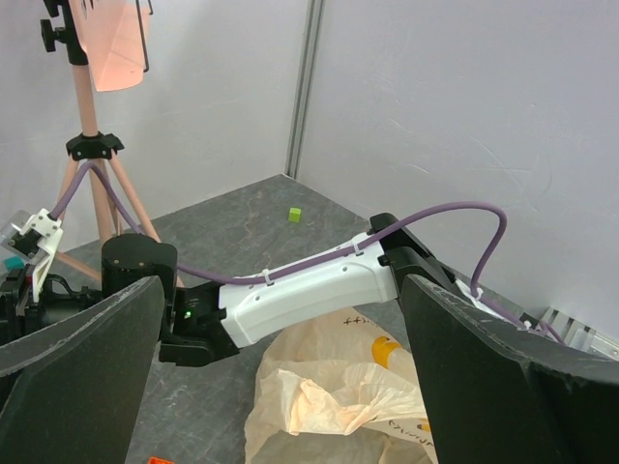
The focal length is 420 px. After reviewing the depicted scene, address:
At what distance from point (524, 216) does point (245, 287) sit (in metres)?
0.658

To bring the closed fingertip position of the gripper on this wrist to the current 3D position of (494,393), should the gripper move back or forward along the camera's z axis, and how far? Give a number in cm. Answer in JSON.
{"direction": "back", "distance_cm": 6.3}

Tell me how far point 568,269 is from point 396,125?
1.519ft

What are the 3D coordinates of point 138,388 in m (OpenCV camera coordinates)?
(-0.051, 0.046, 0.121)

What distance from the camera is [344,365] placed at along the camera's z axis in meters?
0.457

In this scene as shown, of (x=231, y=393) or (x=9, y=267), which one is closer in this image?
(x=231, y=393)

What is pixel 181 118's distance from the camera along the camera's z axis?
0.864 meters

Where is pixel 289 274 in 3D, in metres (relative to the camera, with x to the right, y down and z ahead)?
(-0.021, 0.043, 0.433)

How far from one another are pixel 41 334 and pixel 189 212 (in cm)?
90.7

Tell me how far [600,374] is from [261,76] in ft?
3.304

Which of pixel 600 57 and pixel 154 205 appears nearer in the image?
pixel 600 57

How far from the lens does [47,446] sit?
0.243 feet

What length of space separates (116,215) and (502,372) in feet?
2.157

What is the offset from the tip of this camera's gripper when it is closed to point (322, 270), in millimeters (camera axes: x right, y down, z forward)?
(22, 19, 270)

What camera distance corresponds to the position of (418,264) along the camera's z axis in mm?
387

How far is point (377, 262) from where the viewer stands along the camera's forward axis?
0.407 metres

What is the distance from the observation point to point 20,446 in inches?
2.61

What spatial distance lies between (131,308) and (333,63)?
101.5 cm

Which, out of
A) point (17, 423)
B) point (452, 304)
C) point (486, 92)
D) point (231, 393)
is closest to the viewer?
point (17, 423)

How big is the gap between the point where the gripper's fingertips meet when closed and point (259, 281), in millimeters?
291

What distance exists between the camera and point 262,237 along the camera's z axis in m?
0.932

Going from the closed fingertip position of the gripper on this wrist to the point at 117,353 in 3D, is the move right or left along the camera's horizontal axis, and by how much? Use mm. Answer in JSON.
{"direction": "left", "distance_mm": 40}

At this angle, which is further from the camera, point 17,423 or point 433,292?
point 433,292

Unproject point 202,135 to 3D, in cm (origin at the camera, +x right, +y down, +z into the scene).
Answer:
(-24.0, -21.6, 92.8)

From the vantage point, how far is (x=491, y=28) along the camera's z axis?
783 mm

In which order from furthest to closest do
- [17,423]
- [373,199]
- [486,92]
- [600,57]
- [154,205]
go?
[373,199] > [154,205] > [486,92] > [600,57] > [17,423]

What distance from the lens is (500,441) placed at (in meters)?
0.084
